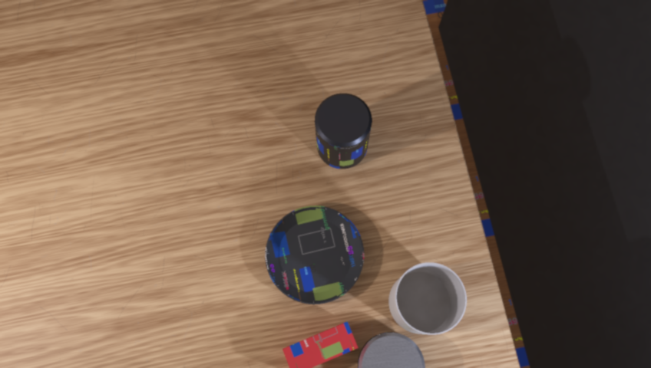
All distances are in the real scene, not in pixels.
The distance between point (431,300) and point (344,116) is 27.4 centimeters.
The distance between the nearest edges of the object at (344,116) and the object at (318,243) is 6.1 centimeters.
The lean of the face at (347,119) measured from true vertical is 90°.
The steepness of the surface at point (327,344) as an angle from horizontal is 0°.
